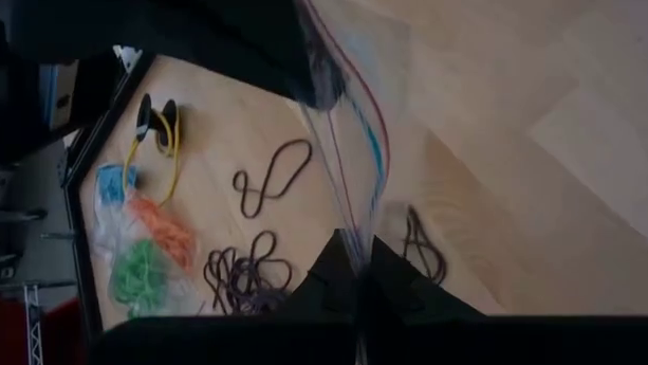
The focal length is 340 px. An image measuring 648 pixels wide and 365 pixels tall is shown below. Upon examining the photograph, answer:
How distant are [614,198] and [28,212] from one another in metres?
3.84

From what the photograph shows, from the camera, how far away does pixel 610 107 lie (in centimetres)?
20.0

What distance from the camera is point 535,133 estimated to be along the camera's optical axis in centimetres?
22.1

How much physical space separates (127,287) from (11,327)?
96.6 cm

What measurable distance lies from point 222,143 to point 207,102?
72mm

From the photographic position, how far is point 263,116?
38.0 centimetres

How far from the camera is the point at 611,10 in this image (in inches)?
8.11

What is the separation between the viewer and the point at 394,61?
29.1 cm

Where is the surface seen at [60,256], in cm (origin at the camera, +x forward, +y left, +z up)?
(253.9, 196.0, -55.1)

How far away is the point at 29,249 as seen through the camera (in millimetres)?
2969

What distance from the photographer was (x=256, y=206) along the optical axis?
0.37m

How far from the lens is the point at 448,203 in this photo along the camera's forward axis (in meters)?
0.25

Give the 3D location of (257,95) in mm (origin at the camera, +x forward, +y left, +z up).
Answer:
(391, 76, 99)

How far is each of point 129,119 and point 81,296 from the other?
0.30 m

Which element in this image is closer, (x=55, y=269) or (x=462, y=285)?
(x=462, y=285)

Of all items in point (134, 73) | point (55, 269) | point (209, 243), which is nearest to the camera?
point (209, 243)

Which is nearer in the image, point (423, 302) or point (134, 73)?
point (423, 302)

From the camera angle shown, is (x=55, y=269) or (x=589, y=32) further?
(x=55, y=269)

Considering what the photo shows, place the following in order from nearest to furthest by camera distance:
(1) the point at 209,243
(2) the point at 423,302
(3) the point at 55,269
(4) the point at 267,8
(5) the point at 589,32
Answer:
(2) the point at 423,302 < (4) the point at 267,8 < (5) the point at 589,32 < (1) the point at 209,243 < (3) the point at 55,269

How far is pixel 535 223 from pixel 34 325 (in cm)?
141.5

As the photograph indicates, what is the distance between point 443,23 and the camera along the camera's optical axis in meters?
0.27

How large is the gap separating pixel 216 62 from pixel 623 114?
229 mm

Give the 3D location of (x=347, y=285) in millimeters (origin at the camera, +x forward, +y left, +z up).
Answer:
(69, -5, -21)
